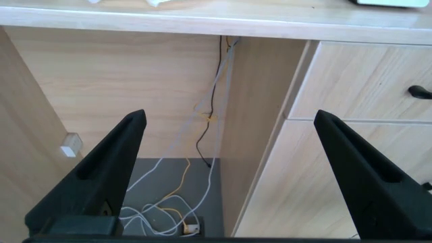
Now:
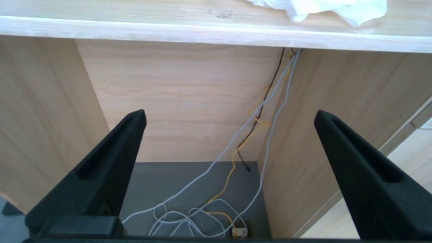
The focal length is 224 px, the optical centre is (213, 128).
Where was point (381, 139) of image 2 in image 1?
[269, 131]
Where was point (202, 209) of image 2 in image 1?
[157, 205]
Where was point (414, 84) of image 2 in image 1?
[282, 73]
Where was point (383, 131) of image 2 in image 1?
[270, 123]
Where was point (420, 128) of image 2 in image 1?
[287, 119]
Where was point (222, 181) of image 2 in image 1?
[180, 177]
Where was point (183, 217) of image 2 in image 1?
[136, 213]
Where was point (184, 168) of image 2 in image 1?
[144, 164]
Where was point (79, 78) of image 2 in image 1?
[15, 71]
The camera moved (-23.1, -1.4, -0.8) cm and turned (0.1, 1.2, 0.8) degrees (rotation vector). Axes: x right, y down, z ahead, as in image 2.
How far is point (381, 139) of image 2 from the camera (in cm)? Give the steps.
Same point in image 1: (269, 131)
Lens distortion: small
Without the rotation = (269, 131) rotated by (-0.1, -1.2, -0.8) degrees = (264, 131)
Shift in x = 264 - 381 = -117 px
Pixels from centre = 264 - 213 = 51 px
Depth = (focal length · move right - pixels from centre · move ahead) / shift = (224 · (-23.1) - 51 · (-0.8)) / (-117) = (-5174.4 - (-40.8)) / (-117) = -5133.6 / (-117) = 43.9 cm
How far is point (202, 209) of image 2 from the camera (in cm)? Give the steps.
Same point in image 1: (157, 205)
Lens distortion: small
Without the rotation = (157, 205) rotated by (-0.1, -1.2, -0.8) degrees = (153, 207)
Shift in x = 153 - 202 = -49 px
Pixels from centre = 153 - 213 = -60 px
Depth = (focal length · move right - pixels from centre · move ahead) / shift = (224 · (-23.1) - (-60) · (-0.8)) / (-49) = (-5174.4 - 48) / (-49) = -5222.4 / (-49) = 106.6 cm
